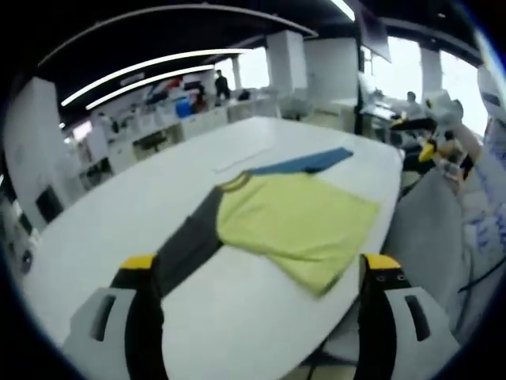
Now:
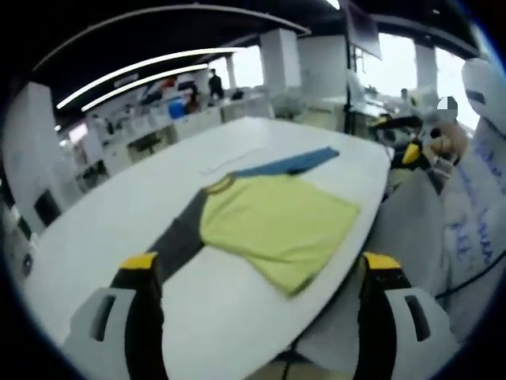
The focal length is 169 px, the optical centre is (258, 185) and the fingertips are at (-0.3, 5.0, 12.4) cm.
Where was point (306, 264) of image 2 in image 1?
[333, 263]
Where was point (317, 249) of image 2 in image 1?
[342, 248]
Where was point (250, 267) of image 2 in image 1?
[274, 266]
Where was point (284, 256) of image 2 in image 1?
[309, 254]
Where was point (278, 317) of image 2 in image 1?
[305, 317]
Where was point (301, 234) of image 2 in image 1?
[324, 233]
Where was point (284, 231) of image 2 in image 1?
[307, 229]
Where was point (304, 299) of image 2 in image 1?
[332, 298]
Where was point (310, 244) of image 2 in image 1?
[334, 242]
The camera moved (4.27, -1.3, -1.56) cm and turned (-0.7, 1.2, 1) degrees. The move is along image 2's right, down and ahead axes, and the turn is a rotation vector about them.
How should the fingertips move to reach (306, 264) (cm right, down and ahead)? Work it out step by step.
Same point in image 1: (333, 263)
Lens distortion: too large to triangulate
Depth by eye ≈ 29.3 cm
Right of the camera ≈ 9.4 cm
Down from the camera ≈ 15.4 cm
Offset = (right, down, depth) − fingertips = (9.4, 15.4, 29.3) − (-0.3, 5.0, 12.4) = (9.7, 10.4, 16.9) cm
Would closing now pinch that exact spot? no
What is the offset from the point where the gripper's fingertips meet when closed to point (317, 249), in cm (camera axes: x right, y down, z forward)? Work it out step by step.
Same point in image 1: (342, 248)
Lens distortion: too large to triangulate
Depth by eye ≈ 31.9 cm
Right of the camera ≈ 12.3 cm
Down from the camera ≈ 13.4 cm
Offset = (right, down, depth) − fingertips = (12.3, 13.4, 31.9) − (-0.3, 5.0, 12.4) = (12.6, 8.4, 19.5) cm
Would closing now pinch that exact spot? no
